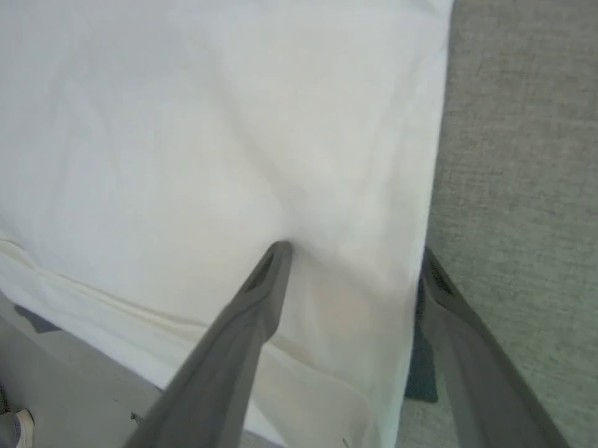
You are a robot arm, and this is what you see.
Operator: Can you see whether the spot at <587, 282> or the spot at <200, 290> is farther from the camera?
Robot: spot at <200, 290>
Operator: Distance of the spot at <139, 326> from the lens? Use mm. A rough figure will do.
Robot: 151
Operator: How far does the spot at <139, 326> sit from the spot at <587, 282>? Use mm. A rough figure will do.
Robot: 170
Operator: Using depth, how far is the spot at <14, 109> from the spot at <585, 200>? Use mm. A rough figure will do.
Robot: 257
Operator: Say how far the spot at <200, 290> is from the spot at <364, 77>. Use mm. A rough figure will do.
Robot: 101
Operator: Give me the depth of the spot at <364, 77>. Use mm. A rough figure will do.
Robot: 81
